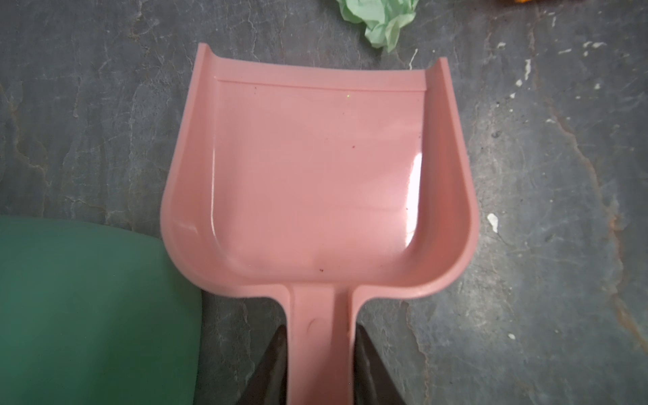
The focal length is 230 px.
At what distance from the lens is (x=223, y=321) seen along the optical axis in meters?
0.159

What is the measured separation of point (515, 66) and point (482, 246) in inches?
4.52

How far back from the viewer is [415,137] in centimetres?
13.6

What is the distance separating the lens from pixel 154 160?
0.179 metres

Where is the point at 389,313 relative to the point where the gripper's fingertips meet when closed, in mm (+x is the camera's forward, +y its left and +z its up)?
(52, -45, -14)

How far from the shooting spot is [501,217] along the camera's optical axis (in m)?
0.144

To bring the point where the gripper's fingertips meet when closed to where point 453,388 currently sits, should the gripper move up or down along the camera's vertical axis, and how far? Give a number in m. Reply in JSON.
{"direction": "down", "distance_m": 0.053}

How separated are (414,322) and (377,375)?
0.098 meters

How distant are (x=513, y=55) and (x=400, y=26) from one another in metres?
0.078

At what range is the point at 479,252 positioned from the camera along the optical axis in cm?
14.3

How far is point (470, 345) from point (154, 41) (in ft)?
1.041

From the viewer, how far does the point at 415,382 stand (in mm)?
141

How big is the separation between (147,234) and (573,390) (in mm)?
294

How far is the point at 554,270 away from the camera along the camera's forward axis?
13.7cm

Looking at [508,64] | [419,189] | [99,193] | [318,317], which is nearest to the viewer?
[318,317]

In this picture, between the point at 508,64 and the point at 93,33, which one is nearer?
the point at 508,64

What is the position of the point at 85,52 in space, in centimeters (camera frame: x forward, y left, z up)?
(19.9, 20.7, 12.6)

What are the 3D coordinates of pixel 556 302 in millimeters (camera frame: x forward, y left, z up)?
(135, -141, -54)

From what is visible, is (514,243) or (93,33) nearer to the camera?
(514,243)

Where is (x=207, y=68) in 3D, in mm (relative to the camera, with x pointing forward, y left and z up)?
(130, 65, 74)

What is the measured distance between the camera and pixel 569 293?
13.5 centimetres

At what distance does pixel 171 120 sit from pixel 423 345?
23.8 cm

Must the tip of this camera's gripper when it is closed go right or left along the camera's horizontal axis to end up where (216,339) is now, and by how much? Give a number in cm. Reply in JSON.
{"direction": "left", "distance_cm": 7.2}

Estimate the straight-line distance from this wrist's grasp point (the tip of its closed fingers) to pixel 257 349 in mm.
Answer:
85

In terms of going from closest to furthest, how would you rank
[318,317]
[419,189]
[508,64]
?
[318,317], [419,189], [508,64]

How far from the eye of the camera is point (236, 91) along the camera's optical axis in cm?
13.5

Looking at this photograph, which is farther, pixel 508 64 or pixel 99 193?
pixel 99 193
